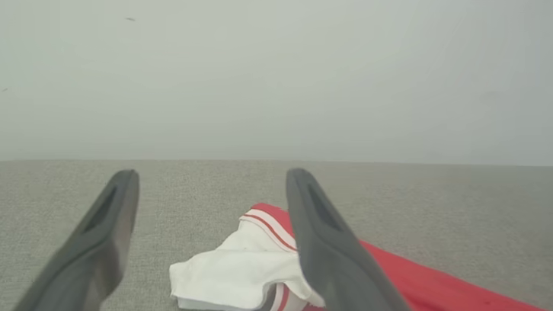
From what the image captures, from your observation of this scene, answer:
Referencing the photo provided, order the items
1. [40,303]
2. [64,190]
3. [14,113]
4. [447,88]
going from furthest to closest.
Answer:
[447,88], [14,113], [64,190], [40,303]

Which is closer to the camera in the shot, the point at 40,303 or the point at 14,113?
the point at 40,303

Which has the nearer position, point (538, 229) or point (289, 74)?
point (538, 229)

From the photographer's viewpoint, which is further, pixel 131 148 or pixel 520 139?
pixel 520 139

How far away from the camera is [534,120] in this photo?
2.565 ft

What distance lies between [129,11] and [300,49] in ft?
0.903

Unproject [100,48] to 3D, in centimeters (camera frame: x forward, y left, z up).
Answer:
(54.6, 27.1, 16.7)

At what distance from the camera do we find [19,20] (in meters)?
0.503

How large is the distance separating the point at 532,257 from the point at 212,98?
467 mm

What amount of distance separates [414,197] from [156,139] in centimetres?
41.3

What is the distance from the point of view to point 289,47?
611mm

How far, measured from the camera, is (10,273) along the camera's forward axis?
27.1cm

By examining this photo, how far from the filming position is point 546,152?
82.4 centimetres

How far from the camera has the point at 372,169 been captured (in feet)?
1.733

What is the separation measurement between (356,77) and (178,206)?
16.16 inches

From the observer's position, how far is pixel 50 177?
41.7cm

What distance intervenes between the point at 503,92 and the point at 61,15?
774 millimetres

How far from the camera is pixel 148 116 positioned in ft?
1.998

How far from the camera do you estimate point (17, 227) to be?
32.1cm

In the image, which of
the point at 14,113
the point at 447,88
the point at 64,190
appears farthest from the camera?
the point at 447,88

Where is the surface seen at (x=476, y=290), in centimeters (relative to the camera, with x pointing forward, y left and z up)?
(29.2, -14.7, -9.9)

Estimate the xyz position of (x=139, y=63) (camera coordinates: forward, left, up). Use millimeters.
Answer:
(569, 216, 147)

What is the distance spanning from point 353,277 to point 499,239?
1.288ft
